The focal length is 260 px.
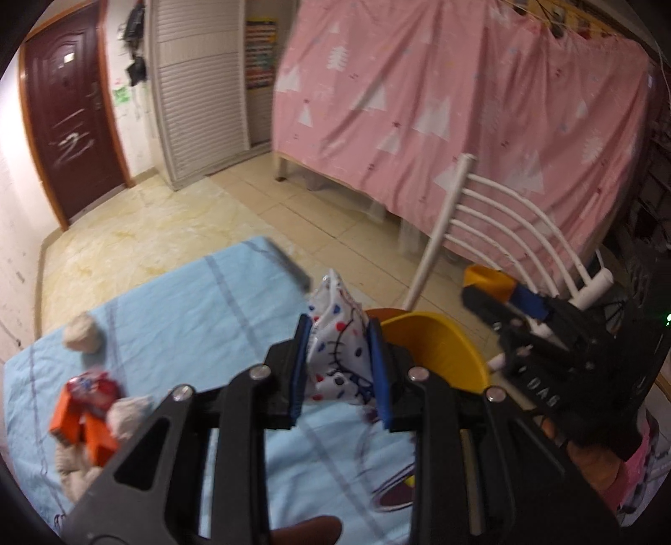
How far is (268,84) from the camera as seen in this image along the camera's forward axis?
1837mm

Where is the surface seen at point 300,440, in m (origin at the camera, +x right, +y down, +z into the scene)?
(-0.033, 0.147, 0.178)

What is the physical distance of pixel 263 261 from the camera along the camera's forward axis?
317 mm

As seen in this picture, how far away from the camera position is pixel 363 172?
134.9 cm

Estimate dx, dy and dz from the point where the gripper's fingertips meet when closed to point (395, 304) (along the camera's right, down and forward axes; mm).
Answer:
(268, 155, 1087)

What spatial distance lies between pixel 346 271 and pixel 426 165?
0.67 meters

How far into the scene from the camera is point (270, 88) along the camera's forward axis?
1.89 meters

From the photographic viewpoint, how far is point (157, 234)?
140.1 cm

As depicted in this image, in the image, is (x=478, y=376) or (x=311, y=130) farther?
(x=311, y=130)

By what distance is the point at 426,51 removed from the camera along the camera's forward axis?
852 millimetres

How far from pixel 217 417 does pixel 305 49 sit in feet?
5.76

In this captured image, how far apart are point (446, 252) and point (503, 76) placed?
1003 mm

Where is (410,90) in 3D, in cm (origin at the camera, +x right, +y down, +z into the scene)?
(34.2, -84.2, 101.0)

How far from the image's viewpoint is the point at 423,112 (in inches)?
40.79

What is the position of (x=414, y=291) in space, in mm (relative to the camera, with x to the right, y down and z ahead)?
(194, 70, 649)

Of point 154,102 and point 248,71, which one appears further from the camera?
point 248,71

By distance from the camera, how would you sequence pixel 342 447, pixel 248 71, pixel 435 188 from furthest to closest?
pixel 248 71
pixel 435 188
pixel 342 447

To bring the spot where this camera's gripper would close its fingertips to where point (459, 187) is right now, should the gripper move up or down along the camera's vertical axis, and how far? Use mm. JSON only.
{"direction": "up", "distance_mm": 187}

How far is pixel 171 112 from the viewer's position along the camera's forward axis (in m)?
1.33

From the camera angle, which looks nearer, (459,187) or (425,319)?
(425,319)

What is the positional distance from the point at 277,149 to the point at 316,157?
38.3 cm

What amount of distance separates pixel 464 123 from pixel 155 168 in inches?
100.77

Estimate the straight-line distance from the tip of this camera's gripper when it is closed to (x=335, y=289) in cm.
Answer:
3.1

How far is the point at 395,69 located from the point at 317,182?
995 millimetres

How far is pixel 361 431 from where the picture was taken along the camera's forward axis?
0.630 feet

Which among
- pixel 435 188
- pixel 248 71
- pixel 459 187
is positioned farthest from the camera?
pixel 248 71

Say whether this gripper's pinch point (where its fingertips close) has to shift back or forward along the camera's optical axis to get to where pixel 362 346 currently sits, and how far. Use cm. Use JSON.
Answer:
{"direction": "back", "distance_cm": 2.9}
